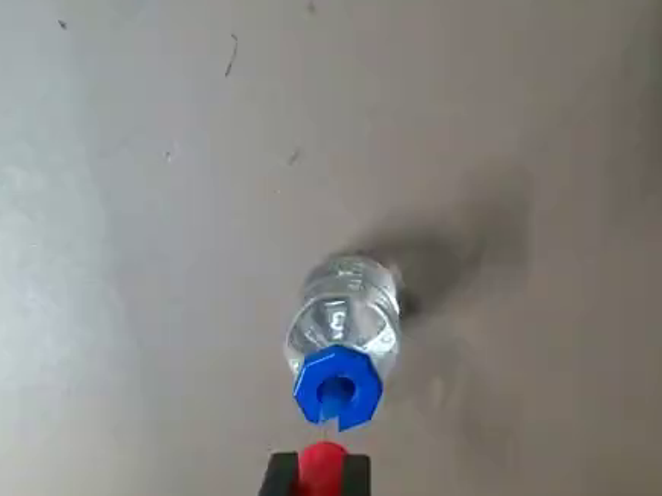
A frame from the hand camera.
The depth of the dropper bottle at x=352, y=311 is 27.3 centimeters.
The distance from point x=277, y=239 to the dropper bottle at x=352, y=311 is 7.7 centimeters.
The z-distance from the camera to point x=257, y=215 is 32.7 centimeters.
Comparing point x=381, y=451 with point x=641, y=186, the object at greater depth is point x=381, y=451.
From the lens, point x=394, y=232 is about 32.5 centimeters away.
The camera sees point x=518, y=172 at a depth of 31.1 centimeters.
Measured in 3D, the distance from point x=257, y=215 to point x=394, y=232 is 7.6 centimeters.
